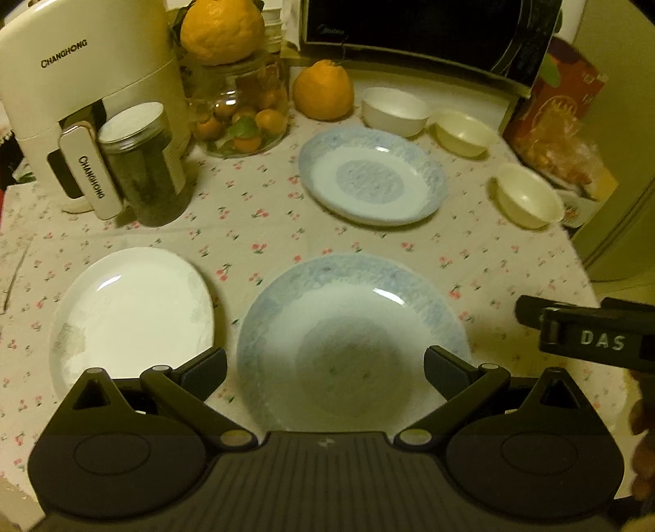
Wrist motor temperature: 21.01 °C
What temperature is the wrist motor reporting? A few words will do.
21.01 °C
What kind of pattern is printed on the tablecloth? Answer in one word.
Floral
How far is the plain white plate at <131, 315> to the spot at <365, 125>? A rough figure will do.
418 mm
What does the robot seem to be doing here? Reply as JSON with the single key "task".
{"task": "handling dishes on a table"}
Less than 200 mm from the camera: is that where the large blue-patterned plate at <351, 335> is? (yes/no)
no
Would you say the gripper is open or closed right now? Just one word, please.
Open
